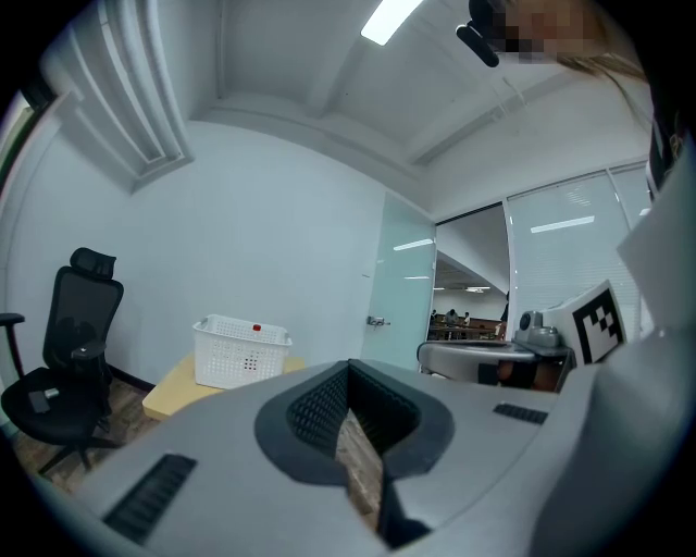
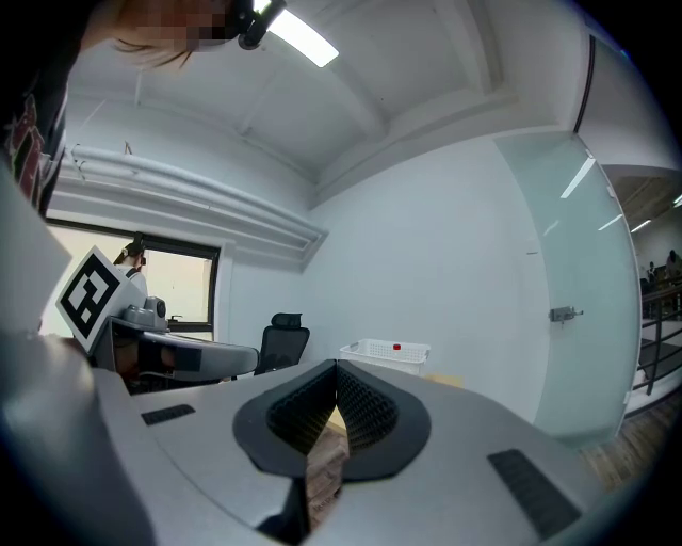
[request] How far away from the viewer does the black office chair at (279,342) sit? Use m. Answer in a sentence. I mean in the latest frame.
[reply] The black office chair at (279,342) sits 1.48 m from the camera.
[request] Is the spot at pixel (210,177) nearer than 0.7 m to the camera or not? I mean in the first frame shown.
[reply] no
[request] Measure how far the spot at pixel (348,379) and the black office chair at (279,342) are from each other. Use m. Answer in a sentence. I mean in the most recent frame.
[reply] The actual distance between the spot at pixel (348,379) and the black office chair at (279,342) is close to 1.61 m.
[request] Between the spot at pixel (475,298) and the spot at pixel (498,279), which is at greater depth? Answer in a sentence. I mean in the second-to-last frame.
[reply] Comparing the spot at pixel (498,279) and the spot at pixel (475,298), the more distant object is the spot at pixel (475,298).
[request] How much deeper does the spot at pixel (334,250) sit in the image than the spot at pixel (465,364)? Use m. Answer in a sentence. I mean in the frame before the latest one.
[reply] Relative to the camera, the spot at pixel (334,250) is deeper than the spot at pixel (465,364) by 1.37 m.
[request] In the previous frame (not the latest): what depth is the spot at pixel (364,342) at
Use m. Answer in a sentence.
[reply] Relative to the camera, the spot at pixel (364,342) sits at a depth of 1.52 m.
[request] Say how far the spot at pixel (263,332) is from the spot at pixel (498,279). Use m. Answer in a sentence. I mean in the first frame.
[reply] Measured point to point, the spot at pixel (263,332) and the spot at pixel (498,279) are 5.50 m apart.
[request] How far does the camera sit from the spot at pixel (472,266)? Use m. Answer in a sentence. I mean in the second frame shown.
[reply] The photo places the spot at pixel (472,266) at a depth of 0.99 m.
